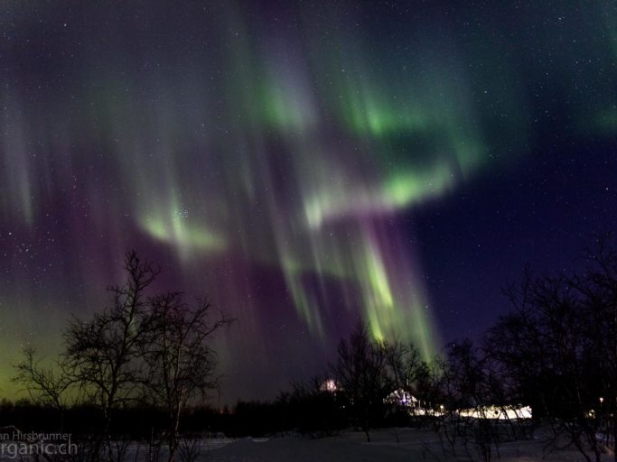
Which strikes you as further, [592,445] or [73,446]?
[592,445]

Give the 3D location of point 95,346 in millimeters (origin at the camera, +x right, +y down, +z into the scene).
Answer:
(-4585, 2499, 10845)

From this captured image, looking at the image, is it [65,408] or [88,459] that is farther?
[65,408]

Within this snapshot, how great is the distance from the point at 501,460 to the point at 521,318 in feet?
28.0

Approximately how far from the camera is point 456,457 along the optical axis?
24.1 metres

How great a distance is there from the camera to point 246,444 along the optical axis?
3701cm

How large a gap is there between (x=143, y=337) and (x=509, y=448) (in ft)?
69.6

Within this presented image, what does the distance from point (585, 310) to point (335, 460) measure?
55.9 ft

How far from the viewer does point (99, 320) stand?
11.2 meters

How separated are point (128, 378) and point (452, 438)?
27.9 m

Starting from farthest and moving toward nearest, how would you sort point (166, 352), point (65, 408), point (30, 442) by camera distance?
1. point (166, 352)
2. point (65, 408)
3. point (30, 442)

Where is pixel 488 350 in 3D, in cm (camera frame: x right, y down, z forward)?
(672, 448, 1900)

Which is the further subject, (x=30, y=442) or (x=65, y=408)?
(x=65, y=408)

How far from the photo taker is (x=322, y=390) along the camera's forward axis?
1927 inches

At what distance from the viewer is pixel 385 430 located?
4256 centimetres

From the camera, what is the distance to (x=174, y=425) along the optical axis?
12.4 m

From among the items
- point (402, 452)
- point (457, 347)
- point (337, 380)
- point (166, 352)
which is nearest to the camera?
point (166, 352)

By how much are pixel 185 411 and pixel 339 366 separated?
31.3m

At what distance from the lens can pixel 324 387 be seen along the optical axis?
4948 centimetres

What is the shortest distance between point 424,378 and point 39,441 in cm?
5008

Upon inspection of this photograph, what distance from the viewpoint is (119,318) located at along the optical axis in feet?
36.6

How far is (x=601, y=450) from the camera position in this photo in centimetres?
1540

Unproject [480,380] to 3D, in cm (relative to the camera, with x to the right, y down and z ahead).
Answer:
(716, 625, 2121)
